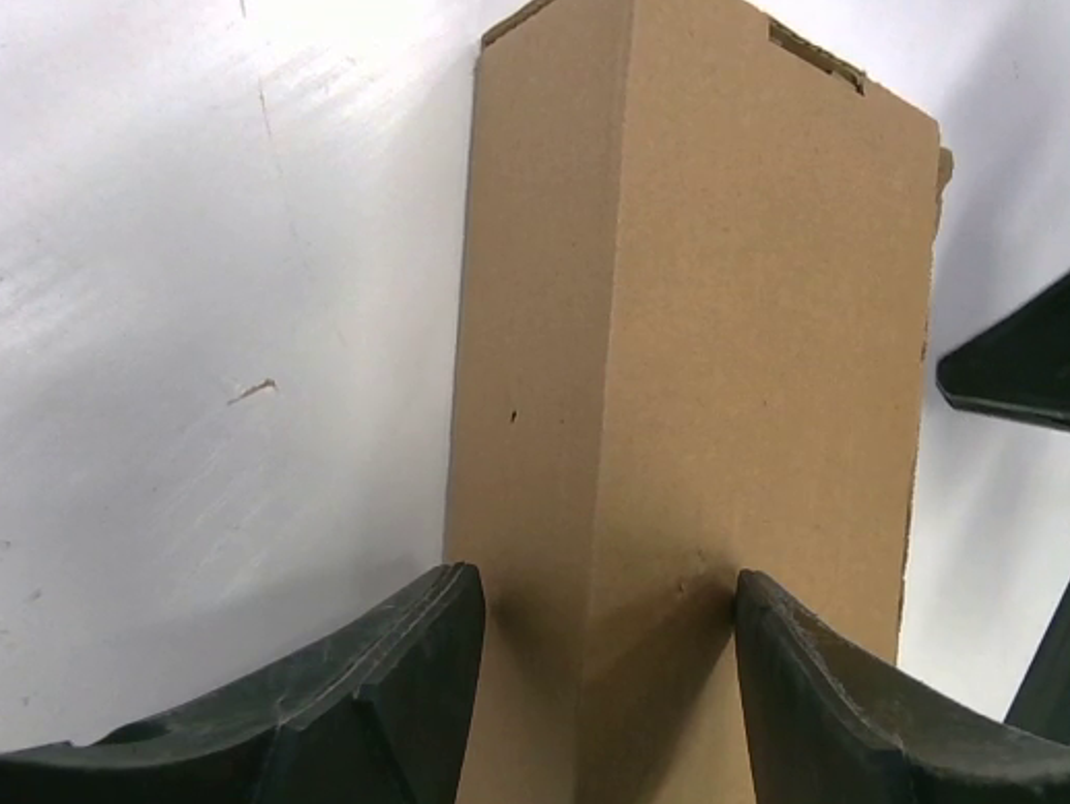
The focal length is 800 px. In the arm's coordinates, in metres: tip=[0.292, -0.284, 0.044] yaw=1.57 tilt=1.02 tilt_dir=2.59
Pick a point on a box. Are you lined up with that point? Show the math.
Box: pixel (684, 298)
Spot straight below the gripper: (608, 570)
Error right in the image ≈ 0.003 m
Error up in the image ≈ 0.048 m
Image right, in the arm's axes = (cos(yaw), sin(yaw)) = (cos(1.57), sin(1.57)) = (0.001, 1.000)
Image up, in the arm's axes = (-sin(yaw), cos(yaw)) = (-1.000, 0.001)
Move = error right × image right + error up × image up = 0.003 × (0.001, 1.000) + 0.048 × (-1.000, 0.001) = (-0.048, 0.003) m
Target = tip + move = (0.292, -0.284) + (-0.048, 0.003) = (0.244, -0.281) m
Distance to move = √((-0.048)² + 0.003²) = 0.048 m
Lined up (within 0.02 m)? 0.048 ≥ 0.02, so no
